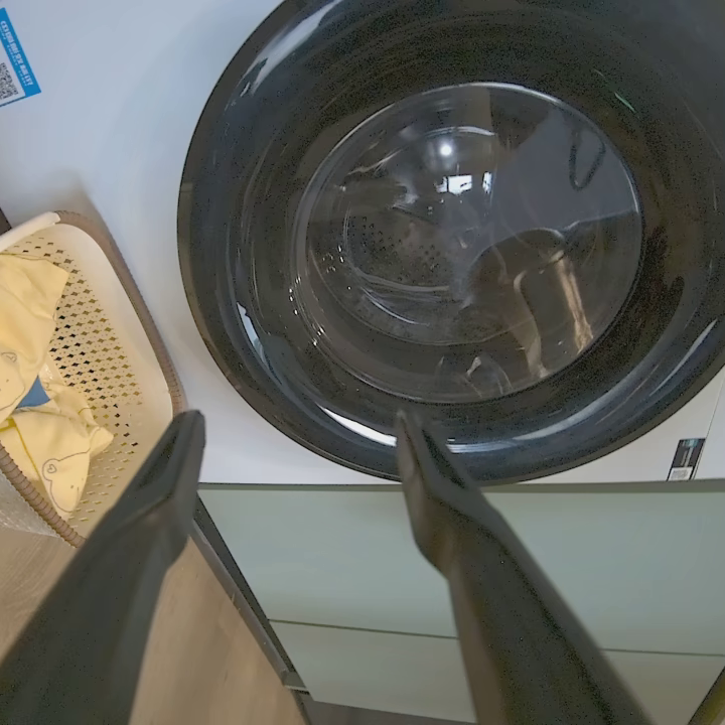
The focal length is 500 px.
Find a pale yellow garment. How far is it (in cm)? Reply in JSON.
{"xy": [50, 434], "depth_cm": 50.6}
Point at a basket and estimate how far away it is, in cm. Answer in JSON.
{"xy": [109, 355], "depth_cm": 59.7}
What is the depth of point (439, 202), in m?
0.449
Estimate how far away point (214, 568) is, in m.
0.951
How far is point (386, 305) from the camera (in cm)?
51.8
